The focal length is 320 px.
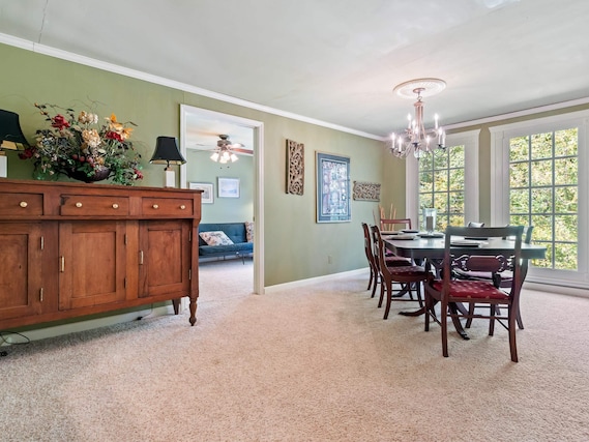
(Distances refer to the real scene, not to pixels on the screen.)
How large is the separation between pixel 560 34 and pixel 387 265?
2.47 m

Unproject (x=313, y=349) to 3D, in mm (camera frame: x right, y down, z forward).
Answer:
(140, 962, 2401)

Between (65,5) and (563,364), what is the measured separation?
411 cm

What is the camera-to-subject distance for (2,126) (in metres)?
2.21

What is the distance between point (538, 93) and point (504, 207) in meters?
1.55

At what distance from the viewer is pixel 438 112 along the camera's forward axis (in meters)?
4.46

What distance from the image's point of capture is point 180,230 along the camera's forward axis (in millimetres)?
2922

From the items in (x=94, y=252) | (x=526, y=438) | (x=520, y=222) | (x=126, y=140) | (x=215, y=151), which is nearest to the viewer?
(x=526, y=438)

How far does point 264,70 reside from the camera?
3.13 meters

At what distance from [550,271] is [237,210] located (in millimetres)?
6059

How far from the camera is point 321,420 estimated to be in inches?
61.8

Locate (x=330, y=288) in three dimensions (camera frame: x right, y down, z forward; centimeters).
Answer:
(49, 91, 435)

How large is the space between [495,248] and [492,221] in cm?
276

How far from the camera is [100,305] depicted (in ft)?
8.23

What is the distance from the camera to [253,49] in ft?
8.89

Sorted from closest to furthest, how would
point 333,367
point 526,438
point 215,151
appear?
point 526,438 < point 333,367 < point 215,151

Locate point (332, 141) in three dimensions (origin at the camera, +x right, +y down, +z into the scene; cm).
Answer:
(61, -127, 508)

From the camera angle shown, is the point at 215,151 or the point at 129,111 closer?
the point at 129,111

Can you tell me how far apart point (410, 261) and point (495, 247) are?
4.77ft

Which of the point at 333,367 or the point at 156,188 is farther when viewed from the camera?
the point at 156,188

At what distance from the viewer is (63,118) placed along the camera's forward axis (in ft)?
8.47

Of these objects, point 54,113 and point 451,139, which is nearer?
point 54,113

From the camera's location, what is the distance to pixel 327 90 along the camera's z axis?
362cm
